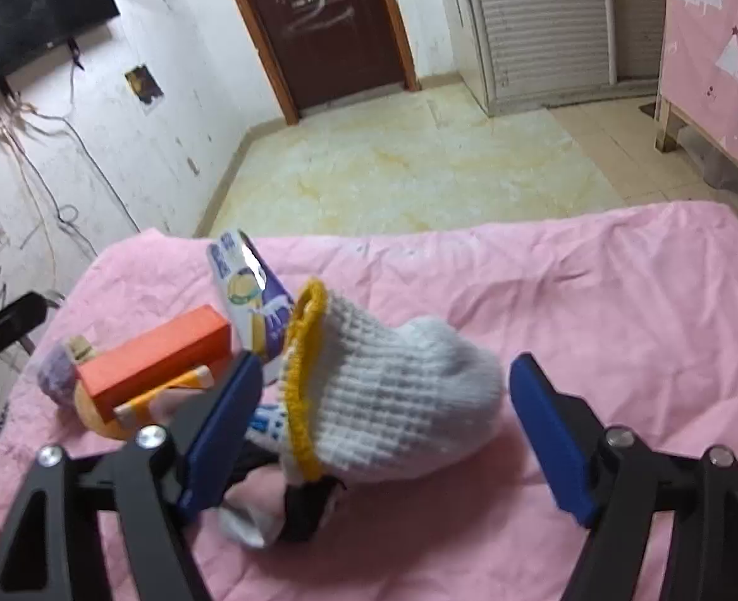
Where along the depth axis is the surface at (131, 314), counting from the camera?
0.27 m from the camera.
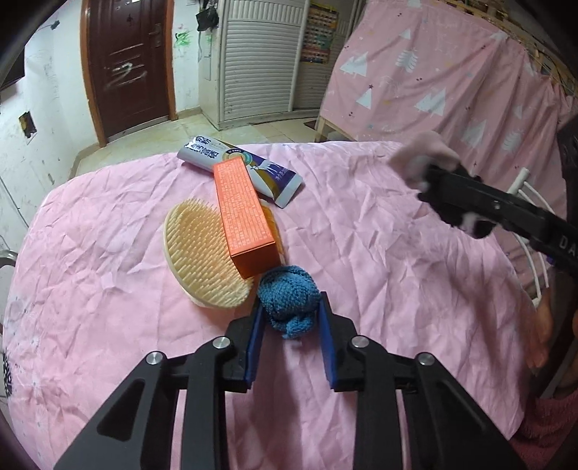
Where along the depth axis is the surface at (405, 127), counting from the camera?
1.09 m from the camera.
